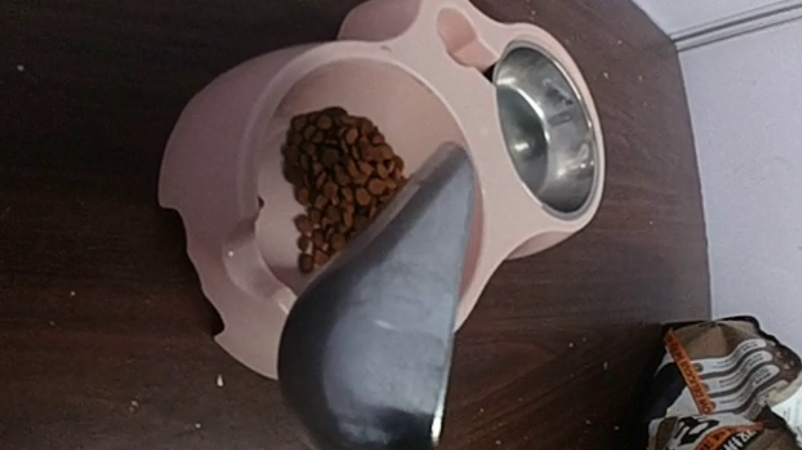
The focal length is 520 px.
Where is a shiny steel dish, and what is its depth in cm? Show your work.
Pixel: (547, 128)
Edges: (522, 44), (572, 212)
Size in the image = √((572 - 522)² + (212 - 44)²) = 175 px
Actual size ≈ 11.5 cm
Depth = focal length · actual size / size in the image = 520 · 11.5 / 175 = 34.2 cm
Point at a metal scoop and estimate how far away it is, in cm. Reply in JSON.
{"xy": [380, 332], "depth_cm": 9.6}
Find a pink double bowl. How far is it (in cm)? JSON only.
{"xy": [208, 169], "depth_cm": 17.5}
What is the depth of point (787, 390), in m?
0.327
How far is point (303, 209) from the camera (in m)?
0.237
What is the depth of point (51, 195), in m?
0.161
